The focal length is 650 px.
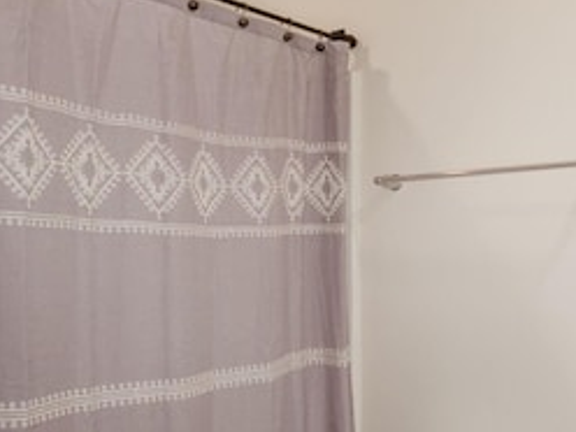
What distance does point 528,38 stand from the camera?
1547 mm

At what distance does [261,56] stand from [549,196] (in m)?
0.83

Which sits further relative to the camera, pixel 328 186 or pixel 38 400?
pixel 328 186

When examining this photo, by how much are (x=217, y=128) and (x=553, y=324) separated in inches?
37.4

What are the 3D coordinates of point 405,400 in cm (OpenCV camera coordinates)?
(34, 53, 179)

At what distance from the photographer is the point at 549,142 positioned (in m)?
1.49

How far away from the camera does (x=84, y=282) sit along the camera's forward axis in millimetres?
1436

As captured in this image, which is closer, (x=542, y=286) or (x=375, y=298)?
(x=542, y=286)

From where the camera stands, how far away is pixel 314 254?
186cm

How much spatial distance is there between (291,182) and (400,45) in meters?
0.50

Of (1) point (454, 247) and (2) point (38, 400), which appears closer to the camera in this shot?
(2) point (38, 400)

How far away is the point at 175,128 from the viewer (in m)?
1.59

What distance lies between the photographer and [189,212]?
1596 millimetres

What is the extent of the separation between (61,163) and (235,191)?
0.42 m

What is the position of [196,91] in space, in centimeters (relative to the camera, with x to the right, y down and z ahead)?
(-20, -29, 163)

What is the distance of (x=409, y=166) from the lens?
1811 mm

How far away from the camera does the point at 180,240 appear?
1575 mm

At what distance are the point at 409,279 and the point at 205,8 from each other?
873 millimetres

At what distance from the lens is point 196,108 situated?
1.63 m

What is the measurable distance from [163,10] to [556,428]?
134 cm

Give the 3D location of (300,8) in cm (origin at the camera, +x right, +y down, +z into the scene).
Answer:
(6, -66, 214)
